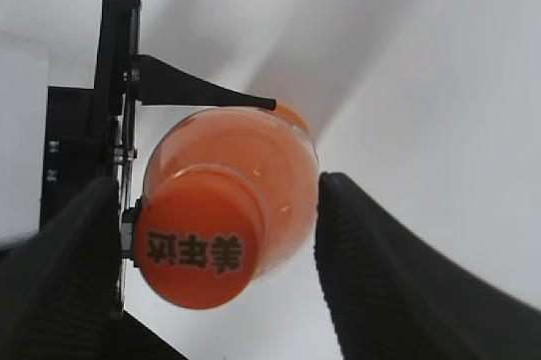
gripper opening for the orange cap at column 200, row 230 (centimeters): 2.9
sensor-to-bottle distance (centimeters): 11.1
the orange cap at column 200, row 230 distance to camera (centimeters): 11.1
